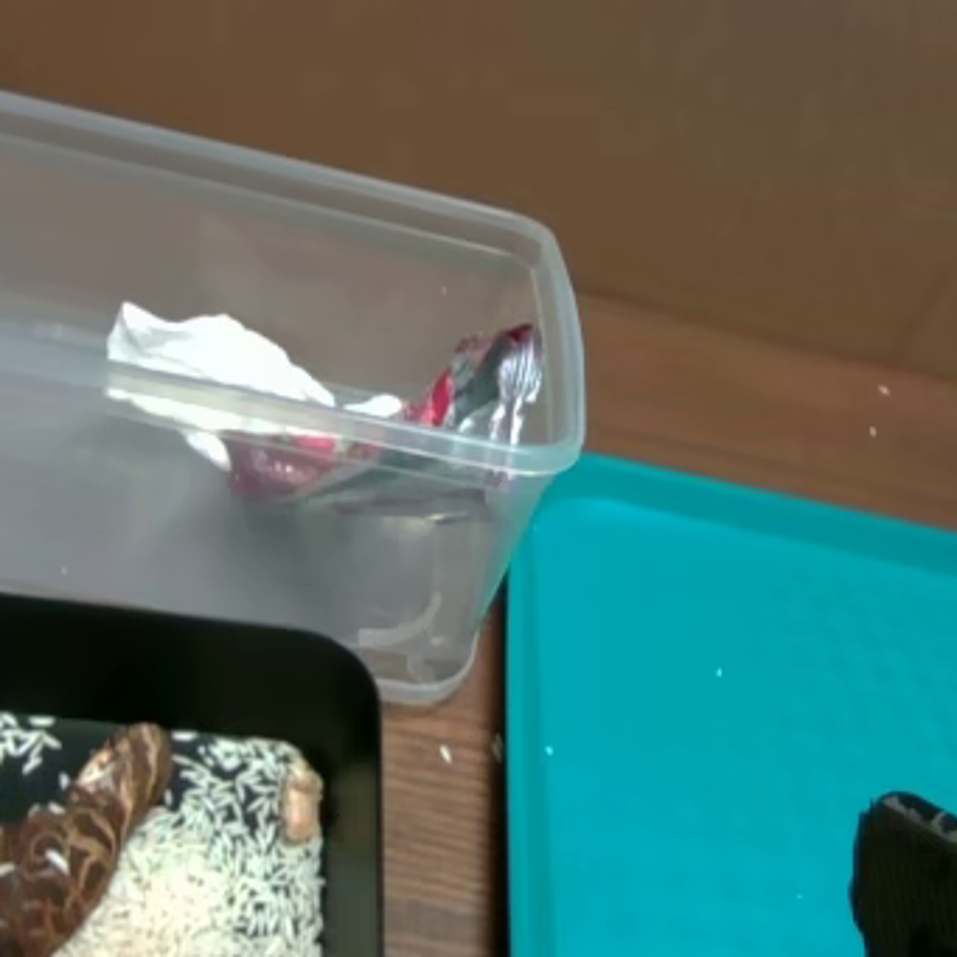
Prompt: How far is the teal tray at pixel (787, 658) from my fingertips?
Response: About 0.305 m straight-line.

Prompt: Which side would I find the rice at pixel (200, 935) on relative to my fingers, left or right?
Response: Easy: left.

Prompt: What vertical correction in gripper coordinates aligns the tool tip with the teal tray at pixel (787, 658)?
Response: Go 0.141 m down.

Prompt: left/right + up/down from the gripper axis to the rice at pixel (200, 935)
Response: It's 0.055 m left and 0.123 m down in the gripper's frame.

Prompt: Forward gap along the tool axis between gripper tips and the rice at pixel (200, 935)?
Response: Still 0.085 m.

